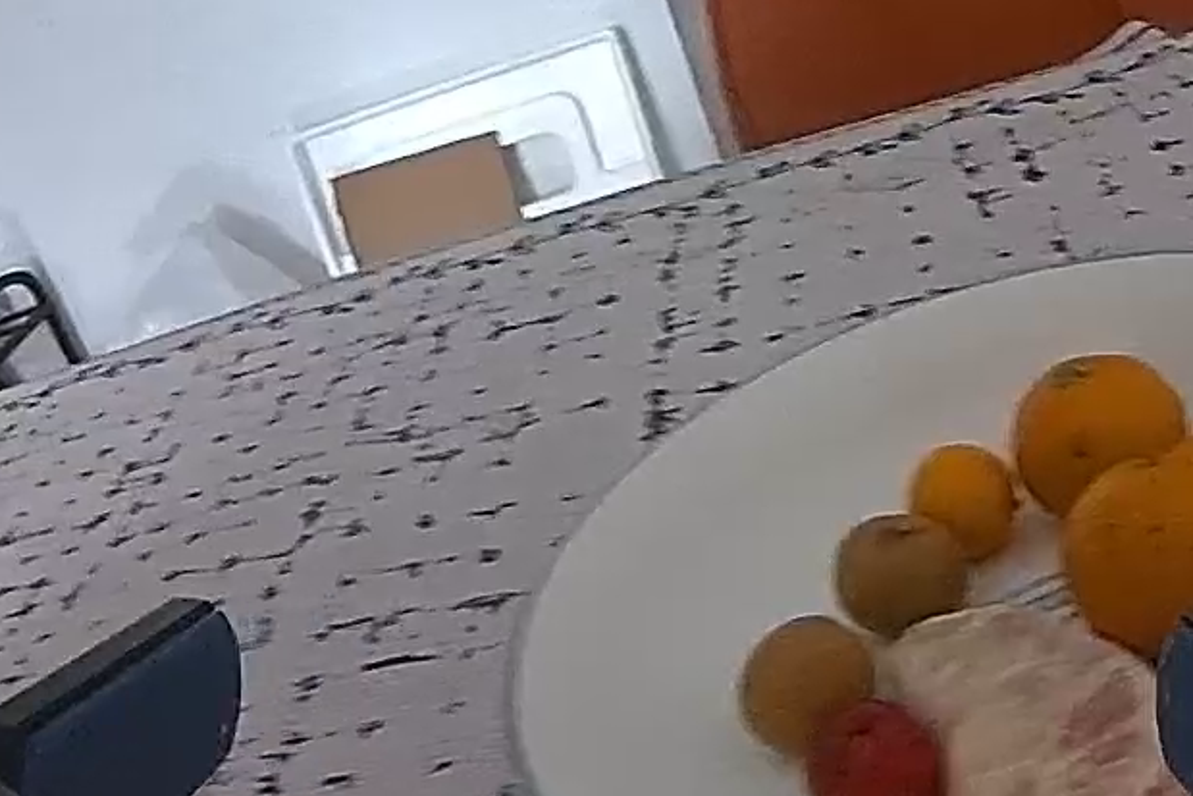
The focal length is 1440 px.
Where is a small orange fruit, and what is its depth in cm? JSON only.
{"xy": [1093, 411], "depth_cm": 28.9}
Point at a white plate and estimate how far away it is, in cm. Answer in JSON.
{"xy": [719, 532], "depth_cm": 31.5}
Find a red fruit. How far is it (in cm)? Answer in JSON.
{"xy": [879, 777], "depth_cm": 23.7}
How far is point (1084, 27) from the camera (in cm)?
81.5
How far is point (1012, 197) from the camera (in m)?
0.472
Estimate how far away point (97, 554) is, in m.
0.455
